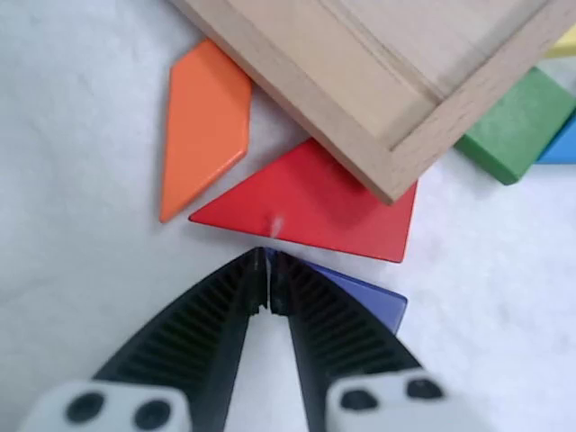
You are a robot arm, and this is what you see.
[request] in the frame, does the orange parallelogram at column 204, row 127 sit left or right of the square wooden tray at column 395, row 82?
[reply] Left.
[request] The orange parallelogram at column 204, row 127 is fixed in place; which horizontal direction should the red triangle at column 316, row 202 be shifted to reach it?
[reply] Left.
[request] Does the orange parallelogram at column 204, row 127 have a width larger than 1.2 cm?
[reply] Yes.
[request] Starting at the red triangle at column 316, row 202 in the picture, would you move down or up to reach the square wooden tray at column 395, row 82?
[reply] Up.
